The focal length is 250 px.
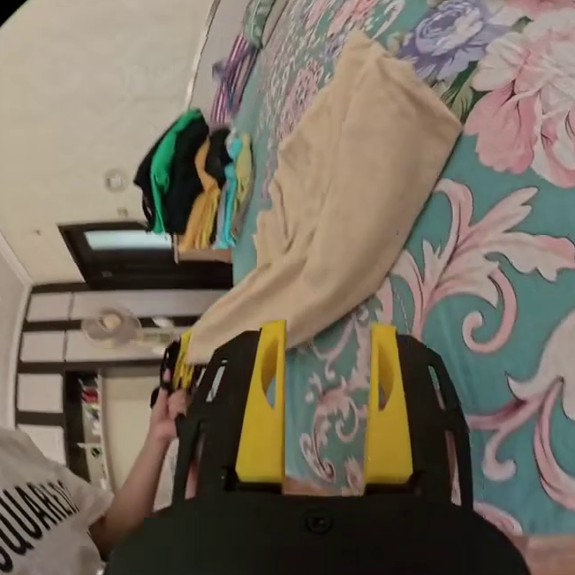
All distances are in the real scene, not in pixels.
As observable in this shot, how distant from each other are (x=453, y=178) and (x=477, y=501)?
190 millimetres

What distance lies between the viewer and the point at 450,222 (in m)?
0.13

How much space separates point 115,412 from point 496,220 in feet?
10.23

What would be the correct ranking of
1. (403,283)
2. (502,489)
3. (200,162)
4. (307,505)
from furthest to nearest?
(200,162) → (403,283) → (502,489) → (307,505)

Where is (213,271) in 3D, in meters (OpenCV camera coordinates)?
(-0.887, -0.204, 2.930)

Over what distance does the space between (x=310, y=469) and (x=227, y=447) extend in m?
0.26

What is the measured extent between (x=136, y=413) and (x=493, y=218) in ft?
9.98

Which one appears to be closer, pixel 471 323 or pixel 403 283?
pixel 471 323

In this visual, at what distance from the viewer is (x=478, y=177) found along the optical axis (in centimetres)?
11.1

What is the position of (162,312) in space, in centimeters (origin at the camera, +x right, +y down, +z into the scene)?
(-137.7, 23.1, 256.9)

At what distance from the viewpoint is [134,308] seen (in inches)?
97.38

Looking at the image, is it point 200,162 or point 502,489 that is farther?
point 200,162

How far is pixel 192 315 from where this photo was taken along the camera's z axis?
2662 mm

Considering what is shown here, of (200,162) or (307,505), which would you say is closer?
(307,505)

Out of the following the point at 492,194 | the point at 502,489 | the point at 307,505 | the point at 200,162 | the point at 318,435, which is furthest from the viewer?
the point at 200,162

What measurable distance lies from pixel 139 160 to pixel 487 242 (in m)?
2.10

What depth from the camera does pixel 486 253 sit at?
0.341 ft

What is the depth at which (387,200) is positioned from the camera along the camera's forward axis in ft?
0.51

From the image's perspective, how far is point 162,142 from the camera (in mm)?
573

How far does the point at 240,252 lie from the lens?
79.9cm

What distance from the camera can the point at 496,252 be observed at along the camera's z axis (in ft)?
0.32

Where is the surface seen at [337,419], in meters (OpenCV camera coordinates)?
(0.046, 0.125, 0.210)
